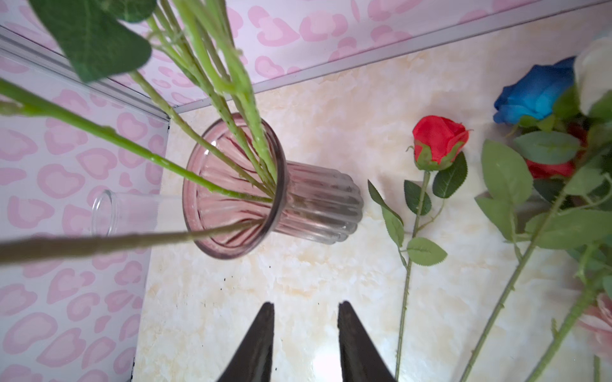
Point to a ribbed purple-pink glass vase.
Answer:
[265, 198]

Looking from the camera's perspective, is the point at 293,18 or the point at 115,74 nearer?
the point at 115,74

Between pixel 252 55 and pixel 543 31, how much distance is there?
0.407 meters

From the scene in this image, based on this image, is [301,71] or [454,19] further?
[301,71]

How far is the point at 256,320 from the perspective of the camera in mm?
81

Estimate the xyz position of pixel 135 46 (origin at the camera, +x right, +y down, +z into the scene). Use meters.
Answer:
(-0.062, -0.051, 0.079)

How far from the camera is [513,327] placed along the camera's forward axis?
0.735ft

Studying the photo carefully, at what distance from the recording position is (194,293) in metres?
0.461

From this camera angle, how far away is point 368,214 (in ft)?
1.015

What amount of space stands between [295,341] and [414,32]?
1.578 feet

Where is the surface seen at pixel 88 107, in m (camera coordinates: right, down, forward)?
(-0.519, -0.191, 0.513)

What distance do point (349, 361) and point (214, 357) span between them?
46.1 centimetres

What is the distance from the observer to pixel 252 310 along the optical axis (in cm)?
38.3

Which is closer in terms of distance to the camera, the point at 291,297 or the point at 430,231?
the point at 430,231

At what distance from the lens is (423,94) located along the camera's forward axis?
11.63 inches

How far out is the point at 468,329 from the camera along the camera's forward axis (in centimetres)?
24.1

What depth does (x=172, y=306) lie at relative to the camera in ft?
1.605

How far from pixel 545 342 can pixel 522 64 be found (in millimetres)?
282
